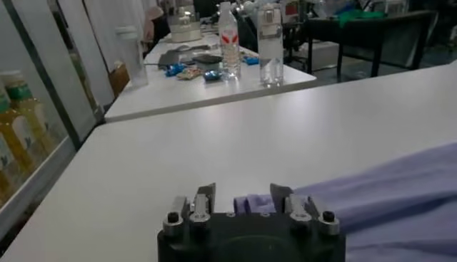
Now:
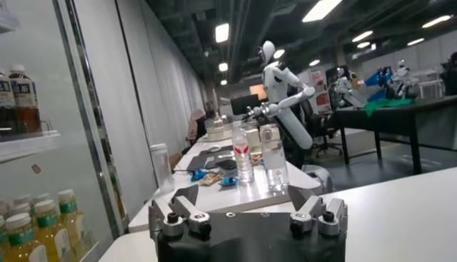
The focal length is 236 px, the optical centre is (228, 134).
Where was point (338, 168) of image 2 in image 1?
hidden
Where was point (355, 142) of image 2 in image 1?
[318, 57]
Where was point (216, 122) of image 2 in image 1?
[181, 19]
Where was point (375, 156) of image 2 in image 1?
[335, 71]
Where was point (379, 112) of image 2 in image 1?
[352, 23]
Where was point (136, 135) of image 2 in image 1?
[82, 30]
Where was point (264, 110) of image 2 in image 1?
[238, 8]
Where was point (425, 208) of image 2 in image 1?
[426, 95]
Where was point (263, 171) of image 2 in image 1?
[249, 68]
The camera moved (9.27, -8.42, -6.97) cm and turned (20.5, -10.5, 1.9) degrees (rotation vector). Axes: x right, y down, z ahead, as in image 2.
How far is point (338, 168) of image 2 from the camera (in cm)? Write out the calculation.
Match in image 1: hidden, so can't triangulate
Depth by eye ≈ 309.0 cm
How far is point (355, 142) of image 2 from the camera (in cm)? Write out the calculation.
Match in image 1: (318, 57)
Lens distortion: small
Corrected for the turn = (318, 57) rotated by (-20.5, 10.5, -1.9) degrees = (364, 138)
Shift in x = 364 - 355 = 9 px, too small to triangulate
Depth by eye ≈ 394.5 cm
